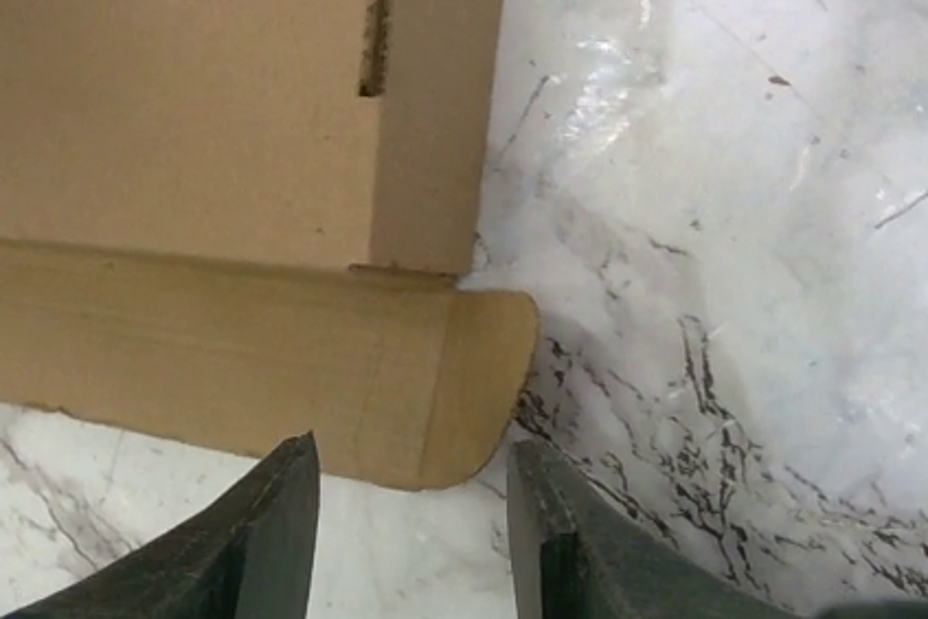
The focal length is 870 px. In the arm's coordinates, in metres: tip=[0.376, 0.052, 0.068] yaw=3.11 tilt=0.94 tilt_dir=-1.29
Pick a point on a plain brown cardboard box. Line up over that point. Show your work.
Plain brown cardboard box: at (112, 91)
Spot straight below the gripper: (495, 430)
Error right in the picture ≈ -0.067 m
Error up in the picture ≈ 0.071 m
Picture right, in the arm's axes = (cos(yaw), sin(yaw)) = (cos(3.11), sin(3.11)) = (-1.000, 0.032)
Picture up, in the arm's axes = (-sin(yaw), cos(yaw)) = (-0.032, -1.000)
Move = error right * picture right + error up * picture up = -0.067 * (-1.000, 0.032) + 0.071 * (-0.032, -1.000) = (0.065, -0.073) m
Goal = tip + move = (0.376, 0.052) + (0.065, -0.073) = (0.441, -0.021) m
Distance to move = sqrt(0.065^2 + (-0.073)^2) = 0.098 m
Lined up already (within 0.02 m)? 0.098 >= 0.02, so no
